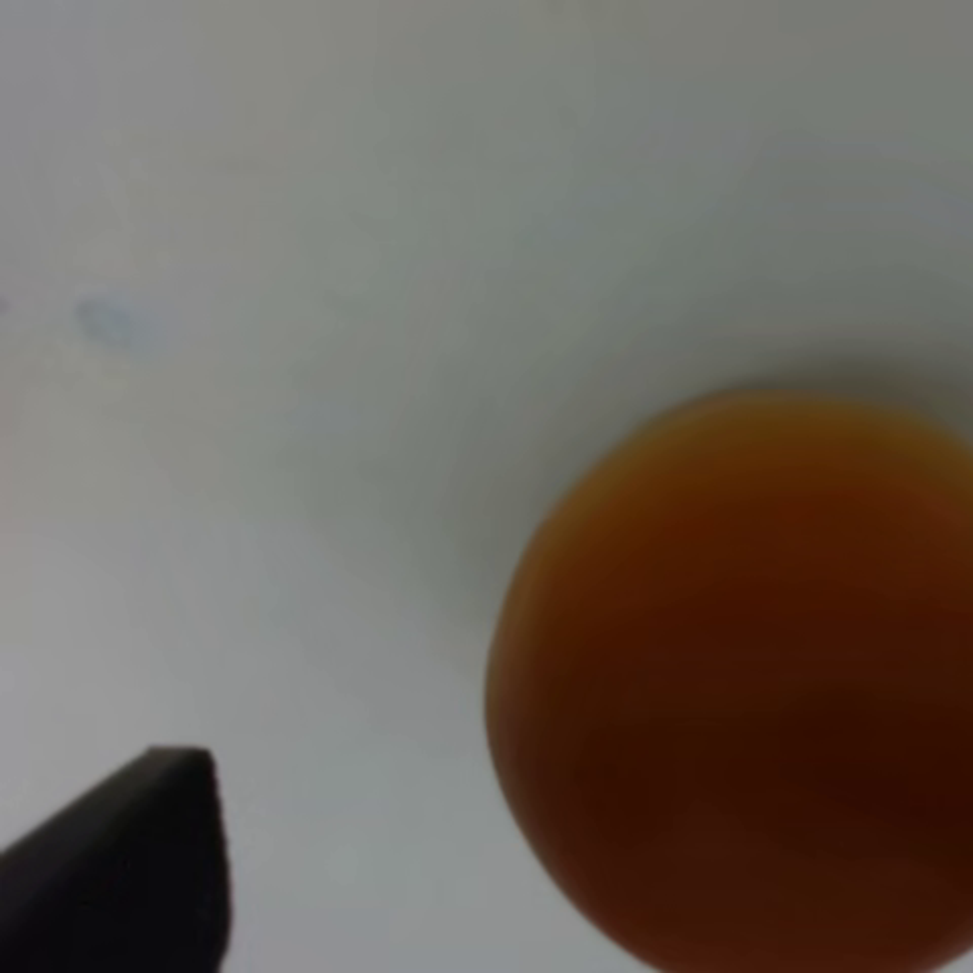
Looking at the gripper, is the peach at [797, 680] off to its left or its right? right
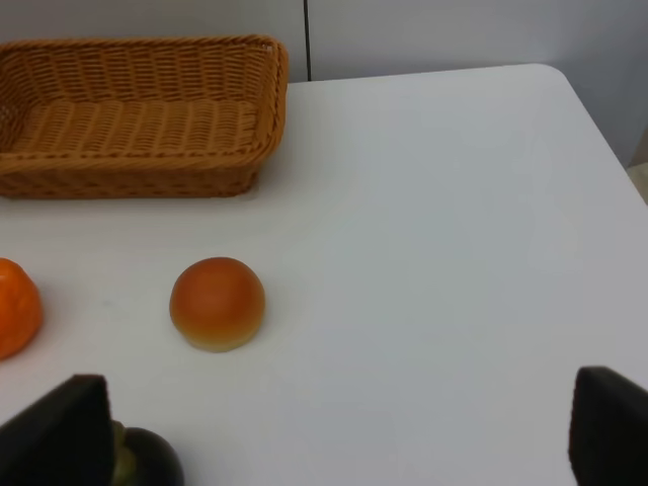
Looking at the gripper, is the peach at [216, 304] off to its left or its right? left
